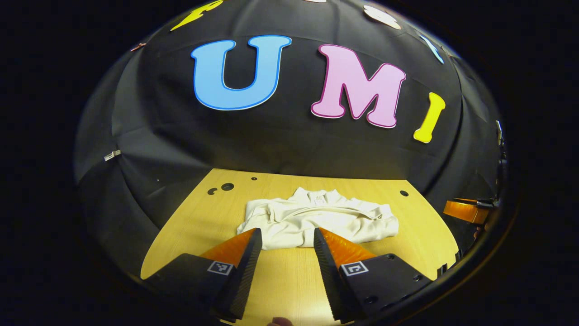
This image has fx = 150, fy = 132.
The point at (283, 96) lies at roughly 40.6cm from the camera.
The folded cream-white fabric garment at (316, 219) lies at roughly 36.3cm from the camera.
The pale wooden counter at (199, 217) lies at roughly 39.0cm from the camera.
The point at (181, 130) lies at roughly 47.7cm from the camera.
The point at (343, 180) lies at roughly 66.1cm from the camera.
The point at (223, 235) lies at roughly 34.4cm from the camera.
